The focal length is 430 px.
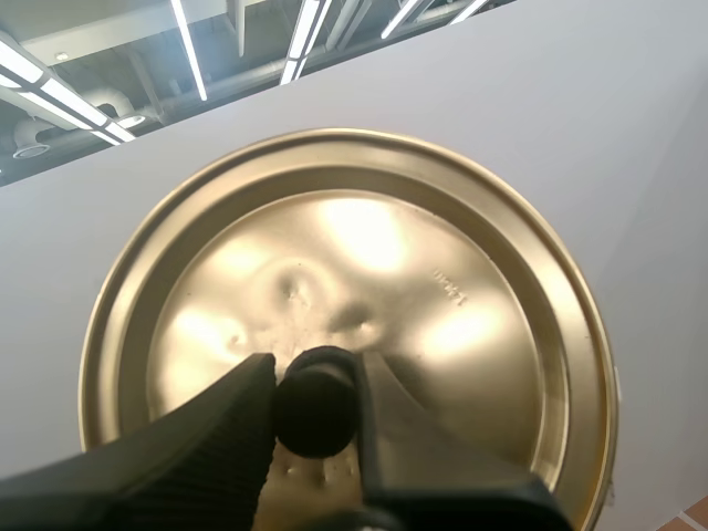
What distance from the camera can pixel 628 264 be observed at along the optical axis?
23.12 inches

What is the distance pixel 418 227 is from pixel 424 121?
0.367m

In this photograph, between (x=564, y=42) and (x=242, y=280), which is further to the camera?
(x=564, y=42)

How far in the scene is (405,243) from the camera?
0.154 m

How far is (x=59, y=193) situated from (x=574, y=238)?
577mm

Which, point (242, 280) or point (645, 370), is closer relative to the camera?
point (242, 280)

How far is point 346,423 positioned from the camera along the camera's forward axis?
0.367ft

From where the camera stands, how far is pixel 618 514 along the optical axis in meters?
0.641

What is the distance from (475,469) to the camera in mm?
61

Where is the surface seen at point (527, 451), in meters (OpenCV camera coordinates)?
(0.055, 0.062, 0.142)

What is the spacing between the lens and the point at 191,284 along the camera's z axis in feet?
0.515

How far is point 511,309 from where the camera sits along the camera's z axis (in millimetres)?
150

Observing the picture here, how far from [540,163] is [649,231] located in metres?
0.203

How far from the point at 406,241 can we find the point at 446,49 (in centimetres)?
41.4

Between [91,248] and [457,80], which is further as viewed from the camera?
[457,80]

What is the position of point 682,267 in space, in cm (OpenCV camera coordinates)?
(46.1, 0.4, 61.3)

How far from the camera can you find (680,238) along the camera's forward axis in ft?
1.988

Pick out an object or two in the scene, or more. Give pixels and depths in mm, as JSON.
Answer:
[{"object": "lid", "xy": [443, 278], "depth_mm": 152}]
